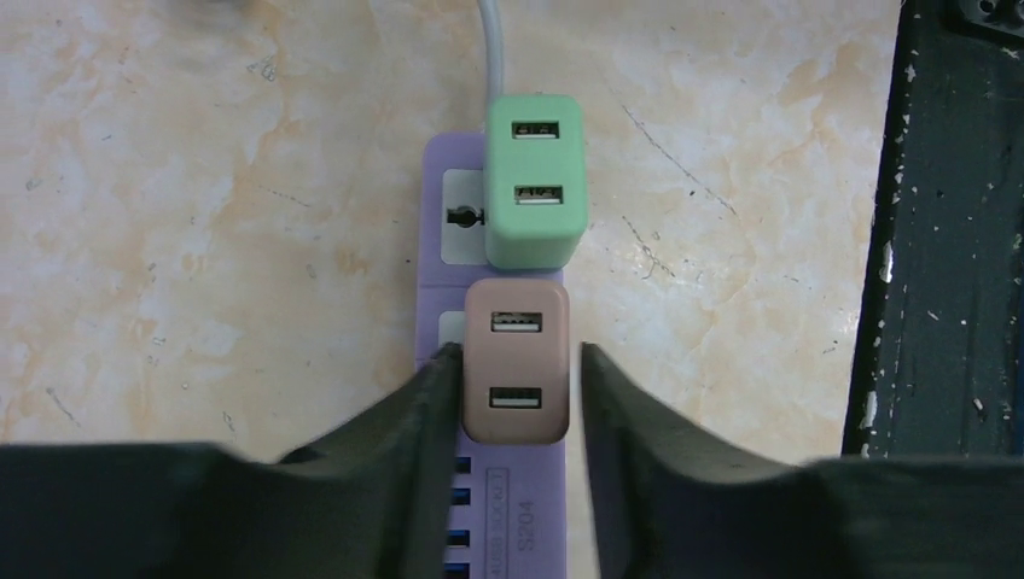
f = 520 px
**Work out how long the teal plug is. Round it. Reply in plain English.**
2 in end to end.

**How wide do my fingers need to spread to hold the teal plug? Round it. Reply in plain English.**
Roughly 1 in.

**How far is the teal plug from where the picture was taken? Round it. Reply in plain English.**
I'd estimate 5 in.

